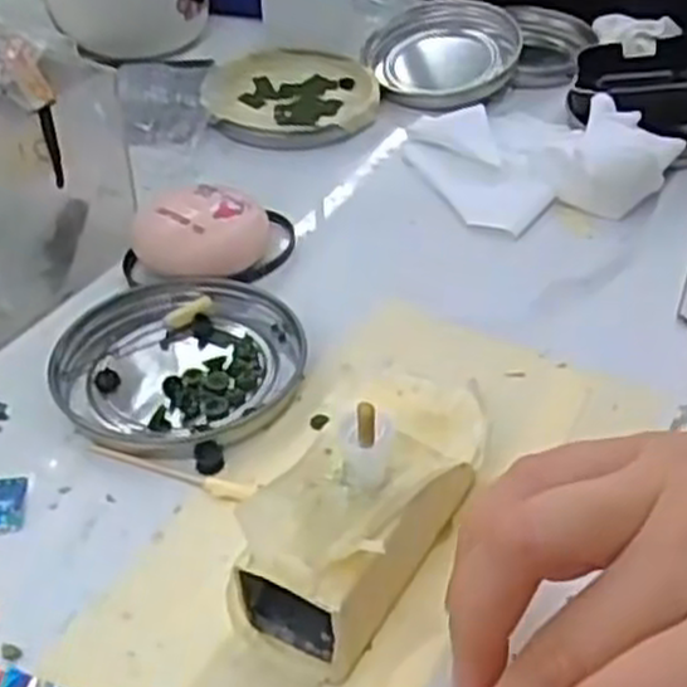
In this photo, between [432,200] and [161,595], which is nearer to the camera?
[161,595]

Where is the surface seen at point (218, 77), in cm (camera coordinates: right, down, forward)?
(-5.8, -12.7, 48.4)

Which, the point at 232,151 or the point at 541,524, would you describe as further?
the point at 232,151

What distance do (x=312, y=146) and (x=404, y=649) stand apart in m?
0.26

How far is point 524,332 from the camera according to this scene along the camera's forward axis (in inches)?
13.66

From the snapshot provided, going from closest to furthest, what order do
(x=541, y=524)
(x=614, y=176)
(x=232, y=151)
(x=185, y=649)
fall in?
(x=541, y=524) → (x=185, y=649) → (x=614, y=176) → (x=232, y=151)

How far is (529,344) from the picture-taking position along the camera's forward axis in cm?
34.3

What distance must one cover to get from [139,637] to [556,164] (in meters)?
0.25

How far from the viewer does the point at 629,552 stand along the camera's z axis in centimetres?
19.6

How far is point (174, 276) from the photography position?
1.193 feet

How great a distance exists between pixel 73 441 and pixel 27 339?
0.06 m

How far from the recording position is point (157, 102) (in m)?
0.46

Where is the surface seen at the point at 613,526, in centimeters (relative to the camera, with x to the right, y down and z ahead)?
(5.6, 3.8, 19.9)

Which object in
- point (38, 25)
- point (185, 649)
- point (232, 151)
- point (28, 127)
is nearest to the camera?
point (185, 649)

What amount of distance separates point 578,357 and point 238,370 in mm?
116

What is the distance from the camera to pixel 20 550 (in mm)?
288

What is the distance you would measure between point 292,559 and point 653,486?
8.6 centimetres

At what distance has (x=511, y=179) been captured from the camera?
1.337 ft

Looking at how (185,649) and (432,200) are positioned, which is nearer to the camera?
(185,649)

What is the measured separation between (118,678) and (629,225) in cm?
25.7

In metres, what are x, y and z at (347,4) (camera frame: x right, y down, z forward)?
(0.003, -0.176, 0.516)

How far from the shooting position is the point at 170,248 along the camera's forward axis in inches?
14.26

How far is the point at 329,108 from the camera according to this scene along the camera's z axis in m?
0.48
